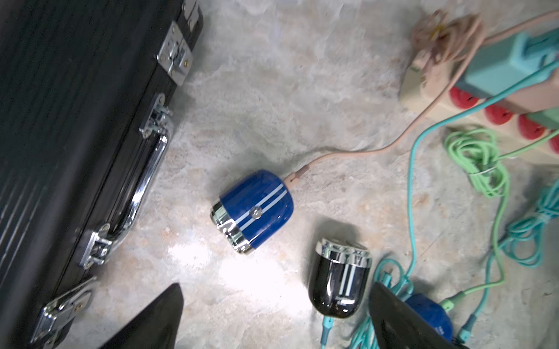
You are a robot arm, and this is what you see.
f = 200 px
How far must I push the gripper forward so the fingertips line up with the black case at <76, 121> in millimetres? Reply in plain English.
65 millimeters along the approach axis.
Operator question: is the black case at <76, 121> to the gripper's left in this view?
yes
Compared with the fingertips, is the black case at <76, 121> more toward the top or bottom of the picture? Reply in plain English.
The black case at <76, 121> is closer to the top edge than the fingertips.
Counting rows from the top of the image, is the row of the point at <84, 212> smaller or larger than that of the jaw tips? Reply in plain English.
The row number is smaller for the point at <84, 212>.
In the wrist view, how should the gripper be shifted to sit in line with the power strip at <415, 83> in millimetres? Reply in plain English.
Roughly 145 millimeters right and 79 millimeters up.
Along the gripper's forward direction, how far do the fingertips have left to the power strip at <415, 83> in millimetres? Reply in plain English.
Approximately 159 millimeters.
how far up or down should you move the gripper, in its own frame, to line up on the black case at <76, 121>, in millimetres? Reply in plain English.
It's 62 millimeters up in the gripper's frame.
